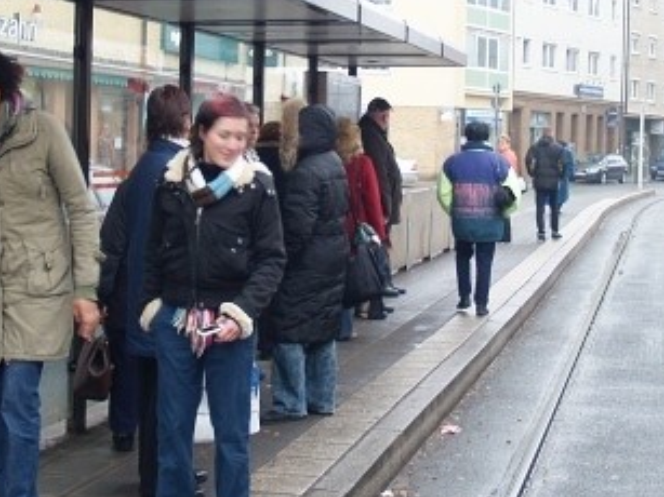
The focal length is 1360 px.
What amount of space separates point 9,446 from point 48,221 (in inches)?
33.1

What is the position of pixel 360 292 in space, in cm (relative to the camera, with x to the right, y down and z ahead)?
(17, 27, 848)

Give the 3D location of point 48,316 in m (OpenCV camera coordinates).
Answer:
(-1.04, 0.25, 4.98)

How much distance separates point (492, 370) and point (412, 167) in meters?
39.3

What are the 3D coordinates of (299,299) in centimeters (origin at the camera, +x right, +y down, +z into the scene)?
(-17, 27, 725)

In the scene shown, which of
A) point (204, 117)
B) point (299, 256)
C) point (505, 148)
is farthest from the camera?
point (505, 148)

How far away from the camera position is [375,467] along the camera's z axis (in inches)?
262

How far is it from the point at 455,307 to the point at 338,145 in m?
4.31

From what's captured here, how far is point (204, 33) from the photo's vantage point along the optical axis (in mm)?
10424

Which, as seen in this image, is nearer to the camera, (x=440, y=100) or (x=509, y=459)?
(x=509, y=459)

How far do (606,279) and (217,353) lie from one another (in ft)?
43.3

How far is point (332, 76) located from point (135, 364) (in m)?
9.78

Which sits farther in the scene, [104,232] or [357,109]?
[357,109]

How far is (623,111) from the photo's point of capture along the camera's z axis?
7622cm

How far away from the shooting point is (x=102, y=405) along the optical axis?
7.85m

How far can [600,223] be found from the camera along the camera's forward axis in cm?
2831

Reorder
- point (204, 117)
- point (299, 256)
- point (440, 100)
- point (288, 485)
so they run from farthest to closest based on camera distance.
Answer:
point (440, 100)
point (299, 256)
point (288, 485)
point (204, 117)

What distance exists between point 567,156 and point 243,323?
18375 millimetres

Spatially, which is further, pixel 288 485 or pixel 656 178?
pixel 656 178

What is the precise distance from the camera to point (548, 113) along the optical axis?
67.9 metres

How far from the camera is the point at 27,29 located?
7.11 m

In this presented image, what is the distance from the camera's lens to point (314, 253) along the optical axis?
724 centimetres

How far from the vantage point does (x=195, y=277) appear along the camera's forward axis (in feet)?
16.0
